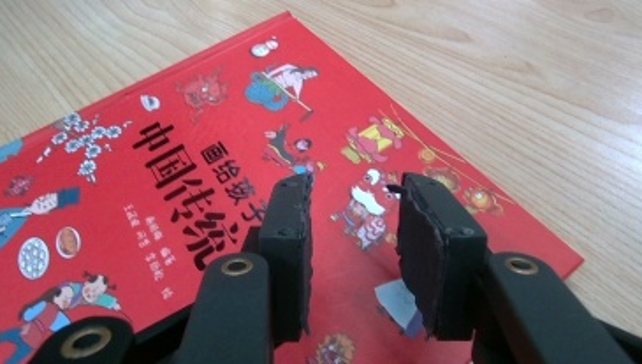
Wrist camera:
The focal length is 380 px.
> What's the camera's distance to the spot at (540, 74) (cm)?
About 17.5 cm from the camera.
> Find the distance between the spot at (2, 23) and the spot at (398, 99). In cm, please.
About 25.8 cm apart.
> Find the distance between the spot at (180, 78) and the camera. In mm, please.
Roughly 181 mm.
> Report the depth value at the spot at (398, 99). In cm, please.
17.6 cm or so.
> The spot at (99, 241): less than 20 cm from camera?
Yes
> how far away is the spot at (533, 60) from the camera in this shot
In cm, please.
Somewhere near 18.1 cm.
